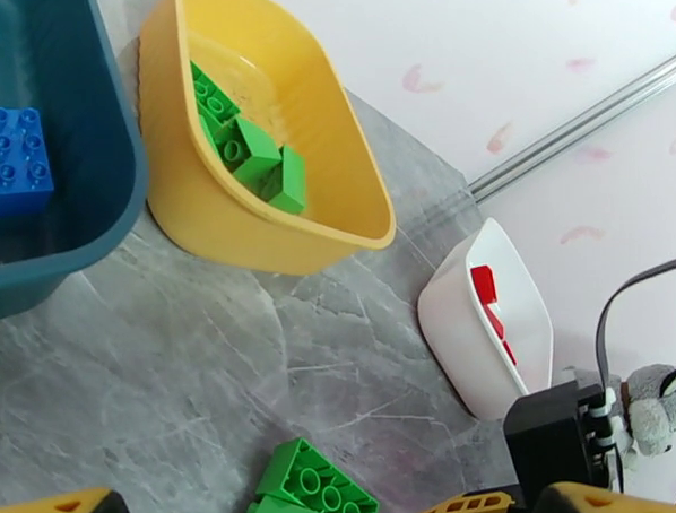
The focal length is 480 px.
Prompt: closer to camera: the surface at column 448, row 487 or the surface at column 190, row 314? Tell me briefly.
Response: The surface at column 190, row 314 is the nearer one.

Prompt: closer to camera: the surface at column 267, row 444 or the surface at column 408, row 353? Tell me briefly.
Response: The surface at column 267, row 444 is the nearer one.

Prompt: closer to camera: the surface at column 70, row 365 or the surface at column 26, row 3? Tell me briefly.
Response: The surface at column 70, row 365 is the nearer one.

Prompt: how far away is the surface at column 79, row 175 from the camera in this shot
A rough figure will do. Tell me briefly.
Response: Close to 18 centimeters.

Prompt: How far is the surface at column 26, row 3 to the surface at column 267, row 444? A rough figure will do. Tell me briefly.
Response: It's about 30 centimeters.

